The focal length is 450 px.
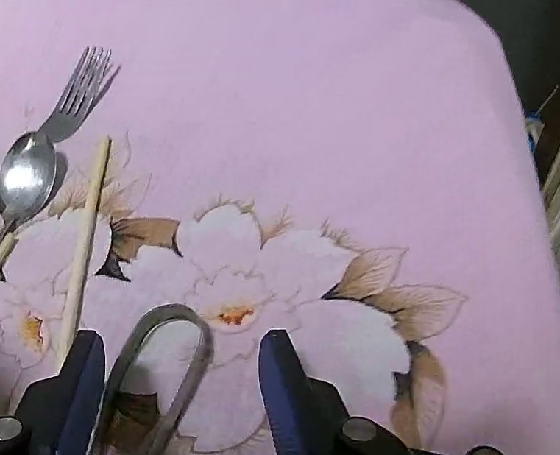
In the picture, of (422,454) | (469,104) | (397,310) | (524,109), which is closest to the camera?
(422,454)

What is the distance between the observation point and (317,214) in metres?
0.172

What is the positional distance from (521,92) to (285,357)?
44.49 inches

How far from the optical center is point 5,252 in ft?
0.547

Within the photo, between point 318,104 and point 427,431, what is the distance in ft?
0.490

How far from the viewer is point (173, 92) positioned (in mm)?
225

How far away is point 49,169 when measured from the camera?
7.44 inches

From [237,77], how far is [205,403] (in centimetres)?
16.4

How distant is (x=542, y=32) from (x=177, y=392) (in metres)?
1.092

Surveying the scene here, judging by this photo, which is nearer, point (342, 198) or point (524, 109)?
point (342, 198)

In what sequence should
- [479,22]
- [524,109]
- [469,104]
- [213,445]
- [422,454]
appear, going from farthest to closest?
[524,109]
[479,22]
[469,104]
[213,445]
[422,454]

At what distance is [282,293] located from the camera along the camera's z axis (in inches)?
5.99

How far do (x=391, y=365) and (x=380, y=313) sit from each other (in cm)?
1.9

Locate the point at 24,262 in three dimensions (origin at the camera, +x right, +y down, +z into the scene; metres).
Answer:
(-0.103, 0.015, 0.163)

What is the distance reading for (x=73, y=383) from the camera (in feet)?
0.286

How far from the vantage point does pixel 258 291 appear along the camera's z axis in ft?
0.503

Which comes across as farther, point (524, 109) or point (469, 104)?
point (524, 109)

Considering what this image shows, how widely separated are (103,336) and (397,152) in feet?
0.451

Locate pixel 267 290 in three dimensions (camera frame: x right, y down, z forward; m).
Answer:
(-0.004, 0.021, 0.153)

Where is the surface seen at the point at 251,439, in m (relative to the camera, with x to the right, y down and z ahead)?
(-0.006, 0.060, 0.119)

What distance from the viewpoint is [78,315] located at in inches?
5.83

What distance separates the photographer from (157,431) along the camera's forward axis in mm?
120

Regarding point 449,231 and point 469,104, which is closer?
point 449,231
